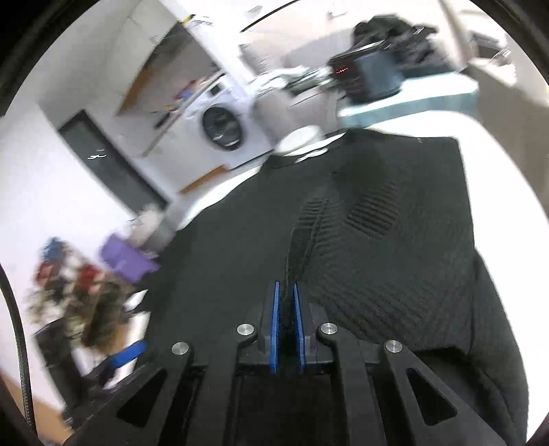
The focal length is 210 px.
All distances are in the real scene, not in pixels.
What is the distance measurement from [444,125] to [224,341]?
1.327ft

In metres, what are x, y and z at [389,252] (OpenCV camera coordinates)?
(0.094, 0.013, 0.171)

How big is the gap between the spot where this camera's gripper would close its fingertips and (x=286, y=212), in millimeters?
186

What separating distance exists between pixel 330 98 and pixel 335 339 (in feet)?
4.872

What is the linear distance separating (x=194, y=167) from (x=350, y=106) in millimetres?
2180

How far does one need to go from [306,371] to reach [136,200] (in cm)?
314.6

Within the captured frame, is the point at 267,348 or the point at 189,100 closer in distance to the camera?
the point at 267,348

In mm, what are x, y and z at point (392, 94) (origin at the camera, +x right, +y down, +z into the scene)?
(430, -564, 607)

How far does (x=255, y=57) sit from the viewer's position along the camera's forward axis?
1287mm

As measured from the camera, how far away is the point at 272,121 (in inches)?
56.02

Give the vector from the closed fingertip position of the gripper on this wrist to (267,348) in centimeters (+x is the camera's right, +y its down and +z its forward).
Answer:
(-0.7, 0.4, -6.0)

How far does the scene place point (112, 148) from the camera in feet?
6.670

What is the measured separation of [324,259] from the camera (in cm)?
20.7

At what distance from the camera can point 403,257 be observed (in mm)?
158

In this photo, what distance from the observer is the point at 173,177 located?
2586mm

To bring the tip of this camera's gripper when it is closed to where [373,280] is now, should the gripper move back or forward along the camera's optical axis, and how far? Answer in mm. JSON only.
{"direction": "forward", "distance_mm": 33}

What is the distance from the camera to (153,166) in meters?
2.481

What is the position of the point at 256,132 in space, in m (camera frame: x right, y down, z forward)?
(-0.245, -0.943, 1.720)

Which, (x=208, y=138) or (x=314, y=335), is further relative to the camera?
(x=208, y=138)

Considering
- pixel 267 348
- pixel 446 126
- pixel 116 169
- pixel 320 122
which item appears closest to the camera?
pixel 267 348

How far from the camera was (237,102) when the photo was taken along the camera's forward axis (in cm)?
150.0

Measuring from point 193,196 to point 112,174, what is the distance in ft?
4.220

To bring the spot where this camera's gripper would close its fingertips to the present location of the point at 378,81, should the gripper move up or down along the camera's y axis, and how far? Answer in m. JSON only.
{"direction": "up", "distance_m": 0.630}

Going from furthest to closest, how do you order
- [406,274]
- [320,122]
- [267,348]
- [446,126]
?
[320,122] → [446,126] → [406,274] → [267,348]

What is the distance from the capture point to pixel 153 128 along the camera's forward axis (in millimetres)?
2148

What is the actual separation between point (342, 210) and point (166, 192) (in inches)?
125.65

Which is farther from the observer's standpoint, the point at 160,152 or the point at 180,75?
the point at 160,152
